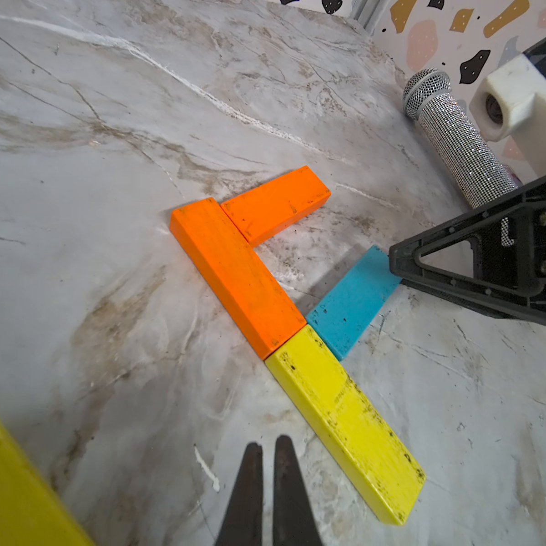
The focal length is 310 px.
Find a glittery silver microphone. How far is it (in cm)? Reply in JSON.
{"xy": [431, 107], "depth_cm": 34.6}
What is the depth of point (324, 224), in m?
0.23
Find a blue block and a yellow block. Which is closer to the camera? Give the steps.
Blue block: pixel (342, 315), depth: about 17.6 cm
Yellow block: pixel (373, 457), depth: about 14.3 cm
Comparison: 14.3 < 17.6
Closer to the camera: yellow block
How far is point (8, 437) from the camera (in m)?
0.10
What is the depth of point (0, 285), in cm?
13.2
